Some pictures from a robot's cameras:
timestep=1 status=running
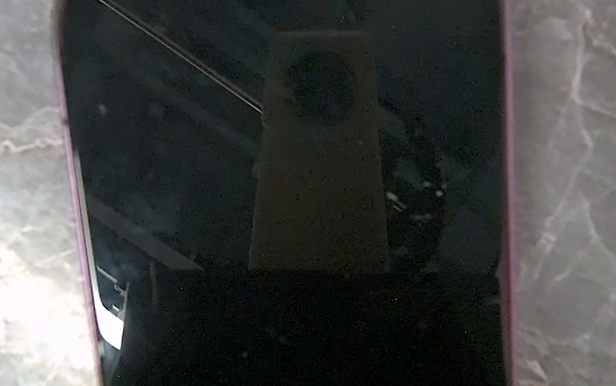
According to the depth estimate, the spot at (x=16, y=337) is 9.7 centimetres from the camera.
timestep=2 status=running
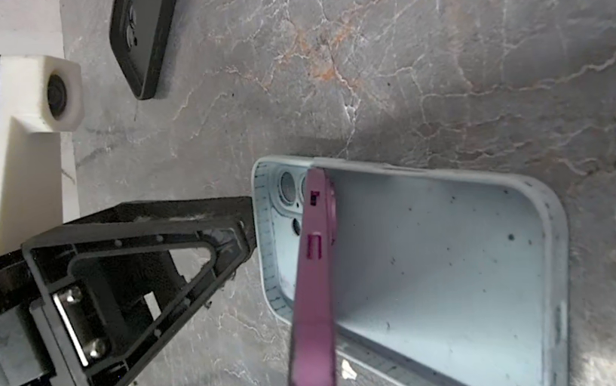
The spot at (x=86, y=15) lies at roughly 49.8 centimetres from the camera.
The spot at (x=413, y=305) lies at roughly 18.1 centimetres from the camera.
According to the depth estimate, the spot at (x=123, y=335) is 21.0 centimetres from the camera.
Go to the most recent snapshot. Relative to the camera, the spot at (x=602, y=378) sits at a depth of 13.7 centimetres.
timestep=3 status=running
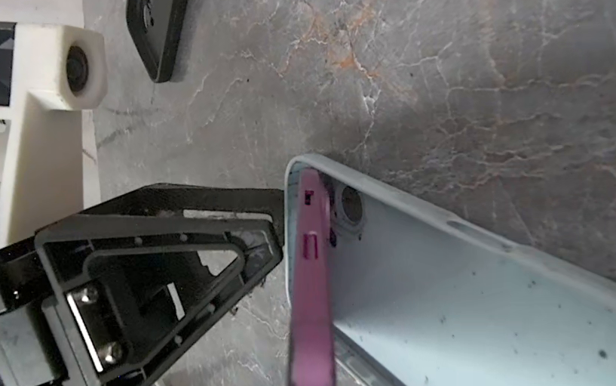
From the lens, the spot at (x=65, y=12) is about 61.6 centimetres away.
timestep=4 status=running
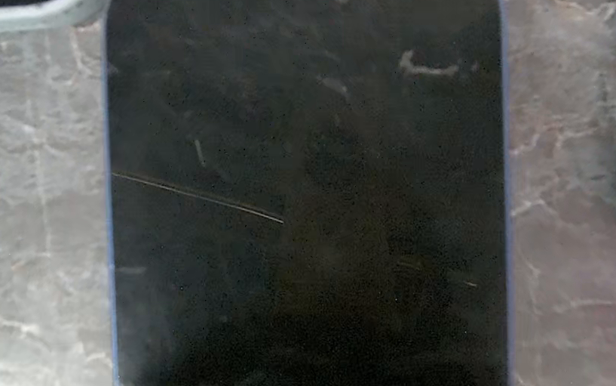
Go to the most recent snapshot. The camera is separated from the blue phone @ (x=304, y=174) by 8.4 centimetres.
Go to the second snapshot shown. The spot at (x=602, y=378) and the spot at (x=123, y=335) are 16.9 centimetres apart.
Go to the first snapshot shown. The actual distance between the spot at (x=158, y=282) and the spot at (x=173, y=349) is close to 1.2 centimetres.
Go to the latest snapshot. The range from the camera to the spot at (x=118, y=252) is 8.6 centimetres.
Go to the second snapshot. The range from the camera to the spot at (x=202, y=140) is 31.7 centimetres.
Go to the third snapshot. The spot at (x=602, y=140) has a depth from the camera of 12.0 centimetres.
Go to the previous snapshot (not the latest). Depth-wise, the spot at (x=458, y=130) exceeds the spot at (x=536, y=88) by 2.3 centimetres.
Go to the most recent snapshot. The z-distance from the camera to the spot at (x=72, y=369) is 11.5 centimetres.
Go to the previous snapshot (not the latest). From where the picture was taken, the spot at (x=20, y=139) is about 19.8 centimetres away.
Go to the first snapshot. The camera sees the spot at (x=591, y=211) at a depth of 9.3 centimetres.
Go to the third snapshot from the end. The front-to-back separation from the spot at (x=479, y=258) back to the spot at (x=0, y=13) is 43.5 centimetres.
